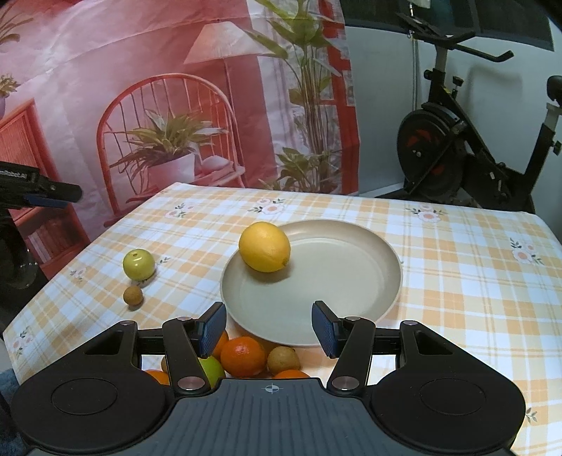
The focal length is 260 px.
Taking error as where the robot ended minus where it should be, in image x increasing rightward: if it should be at the small brown fruit at pixel [132, 295] but ended at the yellow lemon, is the error negative or positive?
(1) negative (2) positive
(2)

If you stood opposite the camera facing the lens, which side is the green apple on, left or right?
(1) right (2) left
(1)

In a mirror-image copy of this picture, where would the yellow lemon be relative to the small brown fruit at pixel [132, 295]: left or right?
(1) right (2) left
(2)

